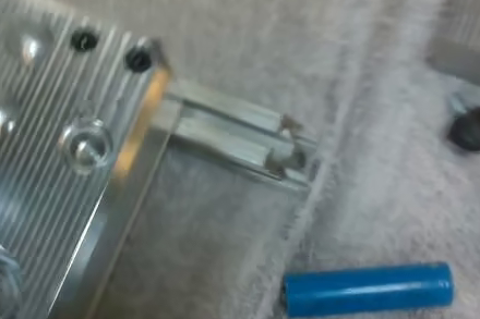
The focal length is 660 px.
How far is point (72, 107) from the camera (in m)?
0.228
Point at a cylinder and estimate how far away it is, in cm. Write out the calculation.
Position in the image: (375, 289)
Edges: (284, 296), (453, 283)
Apparent size = √((453 - 284)² + (296 - 283)²) = 169 px
True size ≈ 6.4 cm
Distance = focal length · true size / apparent size = 660 · 6.4 / 169 = 25.0 cm
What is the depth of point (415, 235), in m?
0.266
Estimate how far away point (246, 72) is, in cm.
28.5
